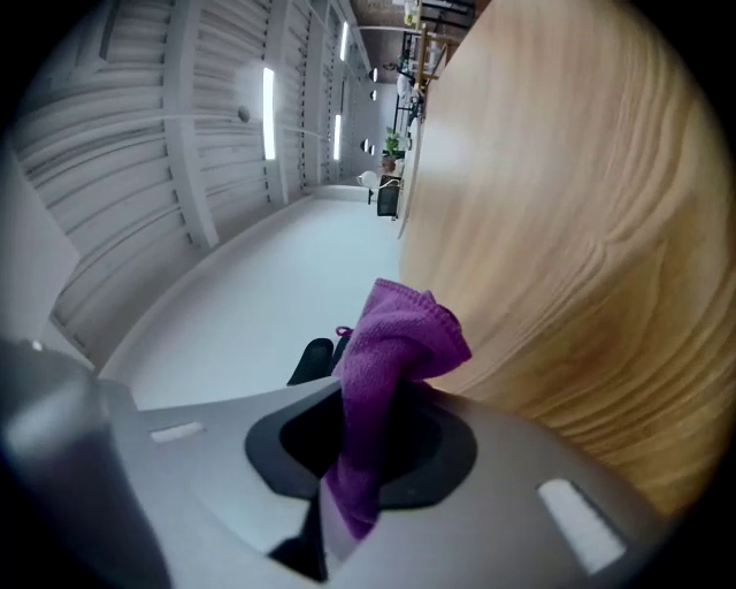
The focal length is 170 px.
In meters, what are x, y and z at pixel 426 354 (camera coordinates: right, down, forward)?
(0.029, 0.033, 0.083)

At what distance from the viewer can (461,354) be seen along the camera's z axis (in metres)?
0.08

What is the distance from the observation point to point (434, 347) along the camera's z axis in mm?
81

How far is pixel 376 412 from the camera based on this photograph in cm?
7.0

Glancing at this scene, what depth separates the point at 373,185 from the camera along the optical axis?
4.703 ft

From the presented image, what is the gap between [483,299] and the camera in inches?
8.10

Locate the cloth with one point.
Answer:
(391, 352)

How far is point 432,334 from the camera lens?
0.259ft

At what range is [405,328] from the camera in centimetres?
8.1

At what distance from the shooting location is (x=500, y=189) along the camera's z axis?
0.552 feet
